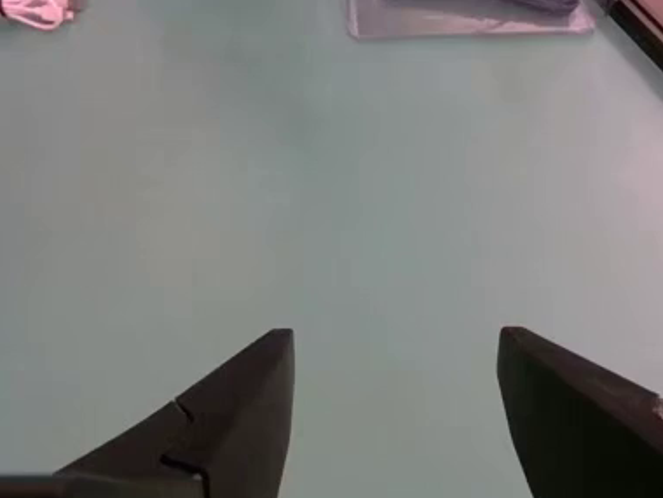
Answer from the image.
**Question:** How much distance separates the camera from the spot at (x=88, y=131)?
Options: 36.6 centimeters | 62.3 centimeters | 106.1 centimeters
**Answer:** 36.6 centimeters

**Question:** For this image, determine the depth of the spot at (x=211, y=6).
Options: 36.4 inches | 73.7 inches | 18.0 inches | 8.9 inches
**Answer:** 18.0 inches

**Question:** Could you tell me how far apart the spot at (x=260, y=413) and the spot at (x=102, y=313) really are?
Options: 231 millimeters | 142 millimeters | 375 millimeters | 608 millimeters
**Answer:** 231 millimeters

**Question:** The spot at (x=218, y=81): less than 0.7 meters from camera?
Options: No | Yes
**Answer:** Yes

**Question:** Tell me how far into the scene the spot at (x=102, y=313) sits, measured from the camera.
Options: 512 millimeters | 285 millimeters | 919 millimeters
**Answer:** 285 millimeters

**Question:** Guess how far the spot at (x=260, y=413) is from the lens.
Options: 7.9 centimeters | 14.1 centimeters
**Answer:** 7.9 centimeters

